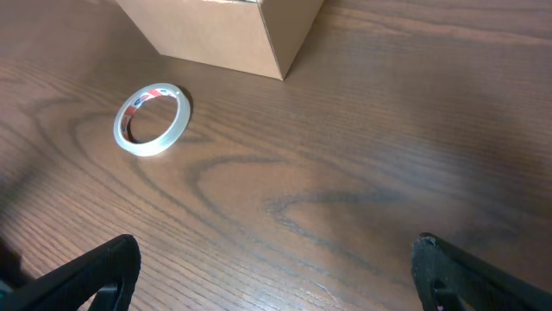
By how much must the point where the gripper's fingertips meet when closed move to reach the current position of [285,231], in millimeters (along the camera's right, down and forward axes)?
(11, 33, 151)

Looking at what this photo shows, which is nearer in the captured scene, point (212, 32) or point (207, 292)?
point (207, 292)

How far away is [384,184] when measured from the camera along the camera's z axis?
24.2 centimetres

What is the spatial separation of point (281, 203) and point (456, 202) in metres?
0.144

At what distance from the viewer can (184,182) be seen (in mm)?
292

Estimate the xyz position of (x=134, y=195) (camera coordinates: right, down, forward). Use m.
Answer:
(-0.150, 0.044, 0.300)

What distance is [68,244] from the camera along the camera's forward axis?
11.58 inches

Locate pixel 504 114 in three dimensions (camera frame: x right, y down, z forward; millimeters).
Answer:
(203, -35, 243)

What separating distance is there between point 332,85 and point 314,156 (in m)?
0.085

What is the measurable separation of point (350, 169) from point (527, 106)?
161 millimetres

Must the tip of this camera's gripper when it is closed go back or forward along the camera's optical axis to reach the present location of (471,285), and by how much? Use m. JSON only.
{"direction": "back", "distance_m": 0.027}

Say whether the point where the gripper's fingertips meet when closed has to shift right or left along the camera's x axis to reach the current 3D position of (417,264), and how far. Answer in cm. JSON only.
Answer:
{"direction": "right", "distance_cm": 4.9}

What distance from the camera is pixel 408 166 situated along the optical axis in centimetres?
24.4

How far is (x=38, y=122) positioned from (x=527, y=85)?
57.6 centimetres

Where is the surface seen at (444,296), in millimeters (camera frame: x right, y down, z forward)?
(51, 42, 82)

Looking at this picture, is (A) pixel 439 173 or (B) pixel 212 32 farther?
(B) pixel 212 32

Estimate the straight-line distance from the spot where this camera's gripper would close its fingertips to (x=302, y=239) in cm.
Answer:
15.2

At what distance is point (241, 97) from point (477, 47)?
0.811ft

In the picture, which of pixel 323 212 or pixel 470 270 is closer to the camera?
pixel 470 270

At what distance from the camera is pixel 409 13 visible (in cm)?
31.5

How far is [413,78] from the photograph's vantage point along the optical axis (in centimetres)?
27.9

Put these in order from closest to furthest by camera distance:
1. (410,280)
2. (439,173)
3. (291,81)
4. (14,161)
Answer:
(410,280) < (439,173) < (291,81) < (14,161)

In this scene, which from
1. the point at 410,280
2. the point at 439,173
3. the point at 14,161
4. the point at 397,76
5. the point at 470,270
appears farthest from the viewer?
the point at 14,161

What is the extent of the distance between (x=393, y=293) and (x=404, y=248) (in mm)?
34

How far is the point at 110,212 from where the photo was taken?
29.8 cm

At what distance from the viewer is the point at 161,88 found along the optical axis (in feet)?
1.139

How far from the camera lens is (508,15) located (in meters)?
0.284
